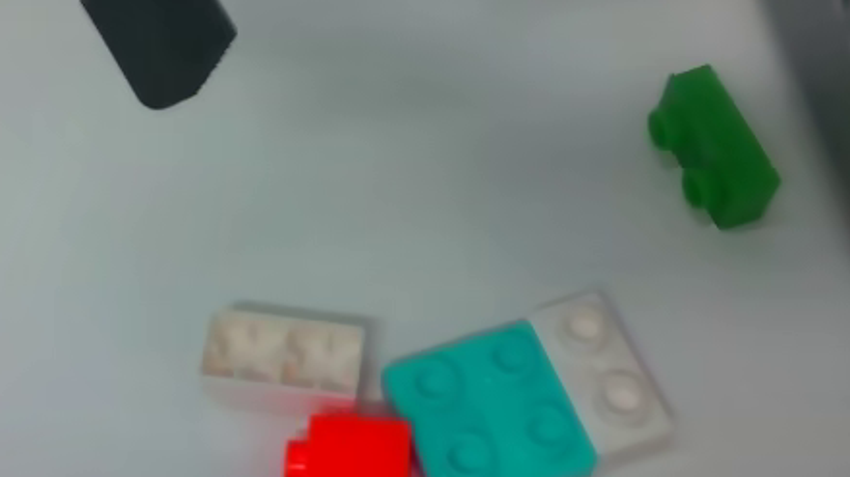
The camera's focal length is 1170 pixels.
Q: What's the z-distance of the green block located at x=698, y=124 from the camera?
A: 24.2 centimetres
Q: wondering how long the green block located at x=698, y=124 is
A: 3.4 centimetres
